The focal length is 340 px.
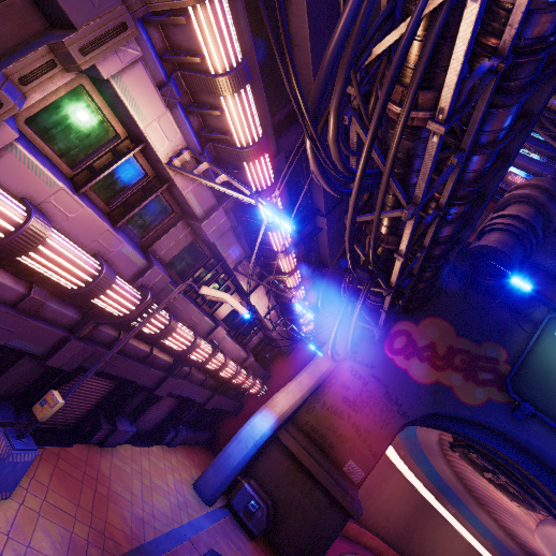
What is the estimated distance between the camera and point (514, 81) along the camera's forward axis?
707cm

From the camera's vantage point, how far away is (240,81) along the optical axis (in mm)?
6592

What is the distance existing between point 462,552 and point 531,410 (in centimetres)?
3946

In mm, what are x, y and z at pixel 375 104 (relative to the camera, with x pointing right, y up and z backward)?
(2092, 3730, -7044)

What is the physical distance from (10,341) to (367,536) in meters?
39.4

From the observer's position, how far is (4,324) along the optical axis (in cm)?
700

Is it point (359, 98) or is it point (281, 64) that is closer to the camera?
point (281, 64)

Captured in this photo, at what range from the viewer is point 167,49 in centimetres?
636

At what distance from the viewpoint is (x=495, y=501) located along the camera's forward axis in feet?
116

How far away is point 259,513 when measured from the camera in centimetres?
1587

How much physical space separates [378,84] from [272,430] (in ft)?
47.3

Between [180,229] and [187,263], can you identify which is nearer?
[180,229]

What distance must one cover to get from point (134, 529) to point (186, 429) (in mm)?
7874

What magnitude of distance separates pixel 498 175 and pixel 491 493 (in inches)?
1429

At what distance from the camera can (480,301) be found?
65.9 ft

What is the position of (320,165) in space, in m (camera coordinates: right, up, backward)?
(0.72, 1.89, -5.61)

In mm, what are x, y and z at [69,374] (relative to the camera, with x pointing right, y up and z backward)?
(-5507, -2508, -9631)

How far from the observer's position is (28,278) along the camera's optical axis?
6.89 metres

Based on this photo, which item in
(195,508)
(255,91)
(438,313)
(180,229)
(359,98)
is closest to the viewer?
(359,98)

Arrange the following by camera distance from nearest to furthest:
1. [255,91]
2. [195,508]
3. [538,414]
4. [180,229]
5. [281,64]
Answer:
1. [281,64]
2. [255,91]
3. [180,229]
4. [195,508]
5. [538,414]

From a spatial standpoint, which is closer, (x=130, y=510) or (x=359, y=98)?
(x=359, y=98)

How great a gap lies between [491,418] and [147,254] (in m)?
18.4

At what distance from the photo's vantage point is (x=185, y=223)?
9.42 m
